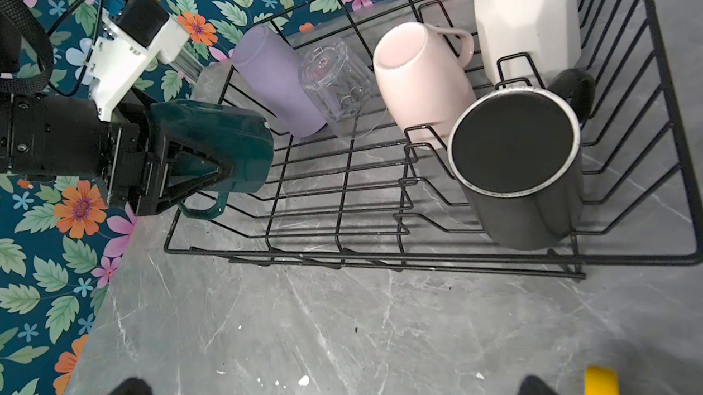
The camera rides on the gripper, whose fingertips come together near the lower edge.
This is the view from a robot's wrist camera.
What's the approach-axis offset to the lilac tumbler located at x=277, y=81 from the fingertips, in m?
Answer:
0.396 metres
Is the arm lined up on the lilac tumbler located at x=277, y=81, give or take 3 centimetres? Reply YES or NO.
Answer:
NO
